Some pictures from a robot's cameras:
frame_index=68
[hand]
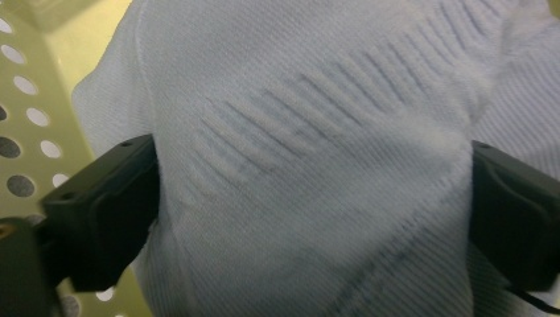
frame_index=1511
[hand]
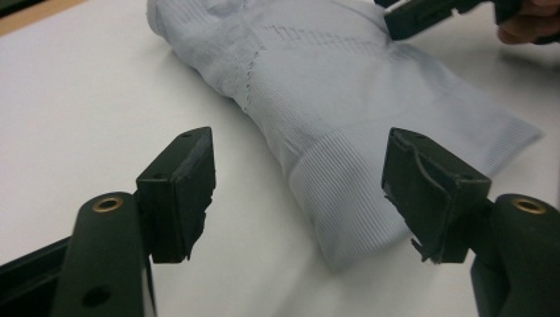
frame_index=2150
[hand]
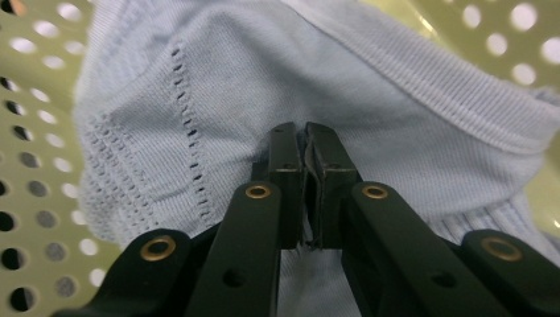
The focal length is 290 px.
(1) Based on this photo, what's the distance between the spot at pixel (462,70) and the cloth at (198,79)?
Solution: 9.5 cm
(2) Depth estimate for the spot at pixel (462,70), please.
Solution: 9.7 cm
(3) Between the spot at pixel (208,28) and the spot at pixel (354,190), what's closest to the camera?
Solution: The spot at pixel (354,190)
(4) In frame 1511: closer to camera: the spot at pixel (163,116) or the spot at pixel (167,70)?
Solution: The spot at pixel (163,116)
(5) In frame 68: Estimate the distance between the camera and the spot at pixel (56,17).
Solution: 14.8 cm
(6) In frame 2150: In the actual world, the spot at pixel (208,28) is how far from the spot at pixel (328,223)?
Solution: 8.0 cm
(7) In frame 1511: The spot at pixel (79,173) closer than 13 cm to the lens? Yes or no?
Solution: No
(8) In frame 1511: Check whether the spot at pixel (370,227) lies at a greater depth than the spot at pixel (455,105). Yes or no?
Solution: No
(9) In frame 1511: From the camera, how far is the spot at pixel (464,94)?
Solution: 22.4 cm
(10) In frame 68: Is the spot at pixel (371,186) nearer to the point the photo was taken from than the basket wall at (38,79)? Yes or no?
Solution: Yes
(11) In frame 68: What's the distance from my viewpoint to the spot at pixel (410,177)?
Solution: 7.7 cm
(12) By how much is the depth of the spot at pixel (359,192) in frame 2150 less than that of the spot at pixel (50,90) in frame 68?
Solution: 6.1 cm
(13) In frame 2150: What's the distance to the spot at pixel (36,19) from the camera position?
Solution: 13.8 cm
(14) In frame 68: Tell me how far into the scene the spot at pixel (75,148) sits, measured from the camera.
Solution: 12.4 cm
